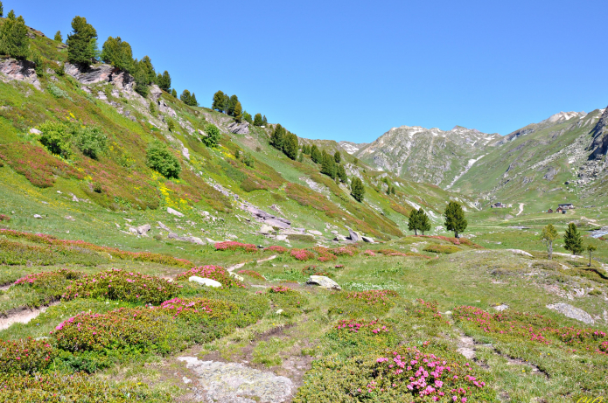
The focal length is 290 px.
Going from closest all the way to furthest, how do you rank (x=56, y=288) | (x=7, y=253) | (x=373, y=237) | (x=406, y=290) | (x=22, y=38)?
(x=56, y=288) → (x=7, y=253) → (x=406, y=290) → (x=22, y=38) → (x=373, y=237)

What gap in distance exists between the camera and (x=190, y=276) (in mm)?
19972

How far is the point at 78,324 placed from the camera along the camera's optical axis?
952 cm

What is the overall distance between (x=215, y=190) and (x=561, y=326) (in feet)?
184

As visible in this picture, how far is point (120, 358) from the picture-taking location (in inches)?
365

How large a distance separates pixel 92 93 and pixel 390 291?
7622 cm

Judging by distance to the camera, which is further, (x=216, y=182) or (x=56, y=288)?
(x=216, y=182)

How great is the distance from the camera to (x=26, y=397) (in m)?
6.37

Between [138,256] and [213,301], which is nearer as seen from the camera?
[213,301]

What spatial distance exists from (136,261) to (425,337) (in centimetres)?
2232

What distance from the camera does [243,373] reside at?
9591mm

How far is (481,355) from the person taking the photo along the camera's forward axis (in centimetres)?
1154

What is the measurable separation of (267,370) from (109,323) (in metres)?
5.53

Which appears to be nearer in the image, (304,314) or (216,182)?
(304,314)

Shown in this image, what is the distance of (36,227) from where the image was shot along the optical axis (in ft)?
86.0

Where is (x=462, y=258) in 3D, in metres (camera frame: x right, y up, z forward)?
(19.34, -6.95, 35.54)

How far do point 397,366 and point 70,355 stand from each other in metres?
9.79

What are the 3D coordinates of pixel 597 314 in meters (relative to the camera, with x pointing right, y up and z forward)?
(18.92, -7.27, 18.64)

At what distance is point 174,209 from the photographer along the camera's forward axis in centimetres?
4651

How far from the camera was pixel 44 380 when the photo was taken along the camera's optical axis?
724 centimetres

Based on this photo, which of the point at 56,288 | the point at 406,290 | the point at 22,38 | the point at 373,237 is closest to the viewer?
the point at 56,288

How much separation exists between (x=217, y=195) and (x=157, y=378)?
52.6m

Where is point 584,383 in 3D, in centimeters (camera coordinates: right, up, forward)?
(856, -555, 885)
